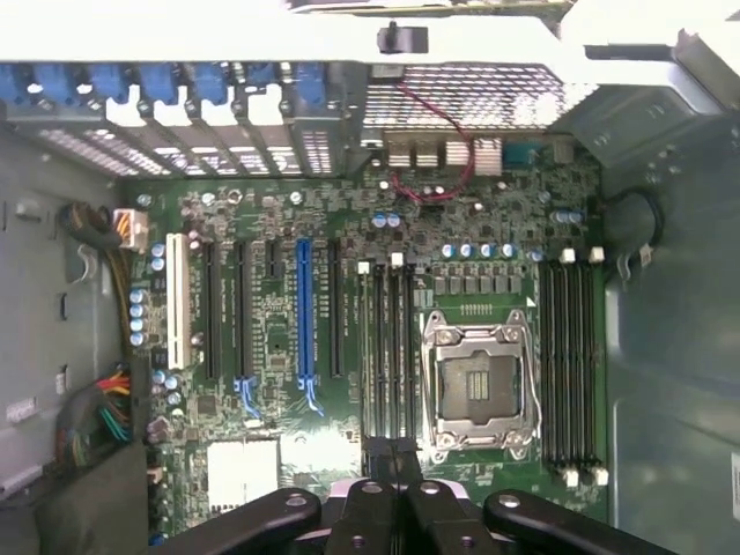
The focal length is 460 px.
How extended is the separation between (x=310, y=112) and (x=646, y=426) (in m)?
0.268

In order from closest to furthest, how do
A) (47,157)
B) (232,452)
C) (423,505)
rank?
(423,505), (47,157), (232,452)

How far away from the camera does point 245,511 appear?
0.289ft

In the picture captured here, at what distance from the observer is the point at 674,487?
0.254 meters

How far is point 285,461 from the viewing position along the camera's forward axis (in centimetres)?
30.4

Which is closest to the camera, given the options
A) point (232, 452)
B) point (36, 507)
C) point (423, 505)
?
point (423, 505)

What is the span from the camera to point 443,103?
23.6 cm

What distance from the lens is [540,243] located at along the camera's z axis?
315 millimetres

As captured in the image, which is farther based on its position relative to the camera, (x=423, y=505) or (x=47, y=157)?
(x=47, y=157)

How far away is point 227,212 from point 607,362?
11.07 inches

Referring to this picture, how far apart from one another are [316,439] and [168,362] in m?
0.110

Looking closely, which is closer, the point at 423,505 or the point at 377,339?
the point at 423,505

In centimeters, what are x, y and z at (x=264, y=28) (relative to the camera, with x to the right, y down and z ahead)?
(-3.6, -8.8, 15.6)

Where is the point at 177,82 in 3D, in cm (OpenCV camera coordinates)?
(-8.1, -8.4, 19.0)

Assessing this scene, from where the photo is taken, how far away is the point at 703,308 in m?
0.231

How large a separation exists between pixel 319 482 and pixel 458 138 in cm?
24.2

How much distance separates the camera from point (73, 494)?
207mm

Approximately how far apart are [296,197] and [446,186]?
0.336 ft

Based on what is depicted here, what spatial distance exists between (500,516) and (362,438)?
0.224m

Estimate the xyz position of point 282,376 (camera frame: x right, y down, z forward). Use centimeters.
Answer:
(-5.8, 6.3, 30.5)

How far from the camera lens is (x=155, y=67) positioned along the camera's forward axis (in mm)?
181

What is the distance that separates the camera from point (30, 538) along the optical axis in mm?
180
